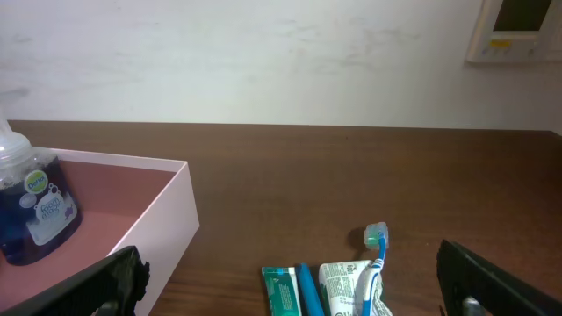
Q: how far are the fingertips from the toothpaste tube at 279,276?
It's 19.8 cm.

